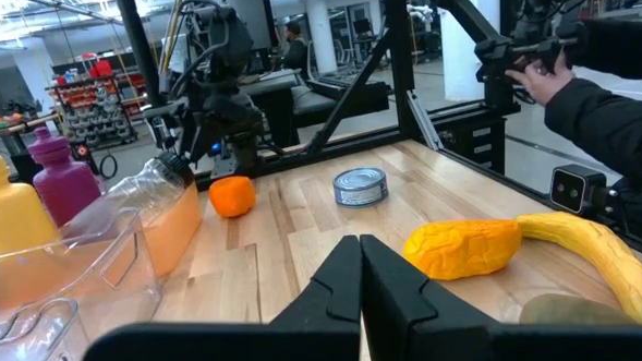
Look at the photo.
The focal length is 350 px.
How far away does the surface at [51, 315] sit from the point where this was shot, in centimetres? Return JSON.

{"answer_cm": 42.4}

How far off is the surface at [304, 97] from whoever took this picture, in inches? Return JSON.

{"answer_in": 46.5}

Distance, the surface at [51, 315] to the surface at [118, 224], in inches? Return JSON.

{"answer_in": 5.7}

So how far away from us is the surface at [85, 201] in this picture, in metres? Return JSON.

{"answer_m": 0.515}

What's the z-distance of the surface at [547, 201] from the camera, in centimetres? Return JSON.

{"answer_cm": 43.0}

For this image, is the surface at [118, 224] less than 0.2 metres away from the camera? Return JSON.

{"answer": false}

